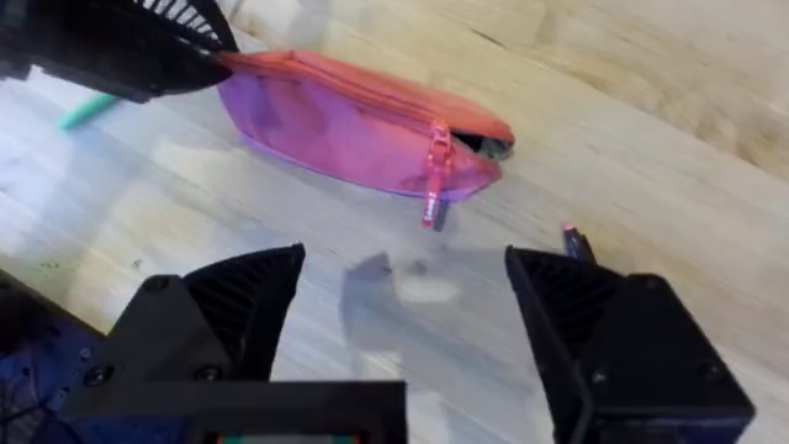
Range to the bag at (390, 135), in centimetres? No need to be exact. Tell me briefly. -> The camera sees the bag at (390, 135) at a depth of 31 centimetres.
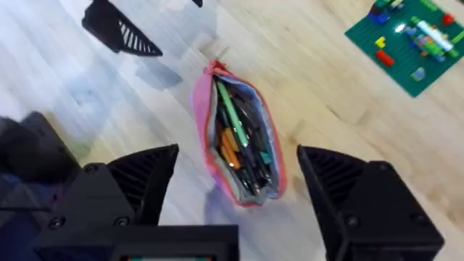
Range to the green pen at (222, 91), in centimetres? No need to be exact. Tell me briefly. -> The camera sees the green pen at (222, 91) at a depth of 39 centimetres.
